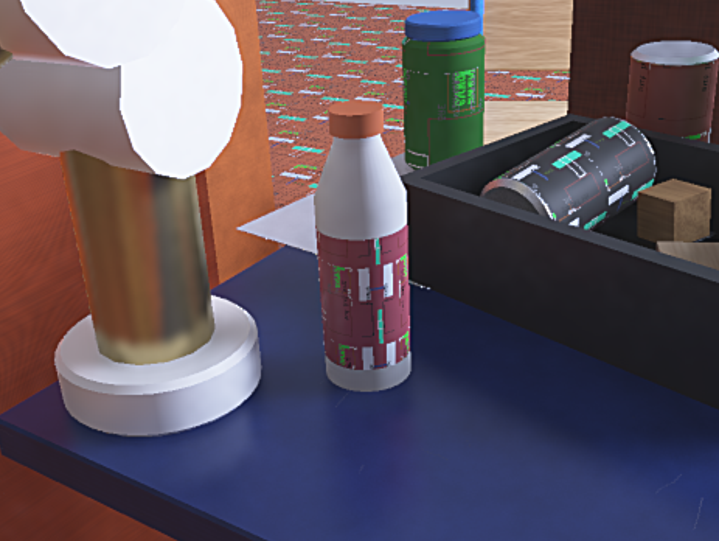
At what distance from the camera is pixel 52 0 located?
316 millimetres

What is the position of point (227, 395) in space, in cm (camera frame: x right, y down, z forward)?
(-7.6, 7.2, 55.0)

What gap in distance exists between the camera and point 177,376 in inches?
20.97

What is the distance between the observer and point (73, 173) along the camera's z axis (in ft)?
1.659

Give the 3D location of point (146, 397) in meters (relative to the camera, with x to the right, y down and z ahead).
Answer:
(-0.118, 0.070, 0.526)

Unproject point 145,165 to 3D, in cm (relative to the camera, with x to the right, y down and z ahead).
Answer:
(-10.7, -5.2, 47.7)

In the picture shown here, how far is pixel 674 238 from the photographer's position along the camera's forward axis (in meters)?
0.653

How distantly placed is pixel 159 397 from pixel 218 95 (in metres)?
0.167

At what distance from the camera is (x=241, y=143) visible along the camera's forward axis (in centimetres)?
222.2

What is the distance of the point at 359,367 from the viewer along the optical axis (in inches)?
22.38

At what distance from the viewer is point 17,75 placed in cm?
48.4

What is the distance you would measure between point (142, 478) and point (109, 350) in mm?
83

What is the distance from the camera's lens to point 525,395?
56.4 centimetres

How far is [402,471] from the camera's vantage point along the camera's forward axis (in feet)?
1.650
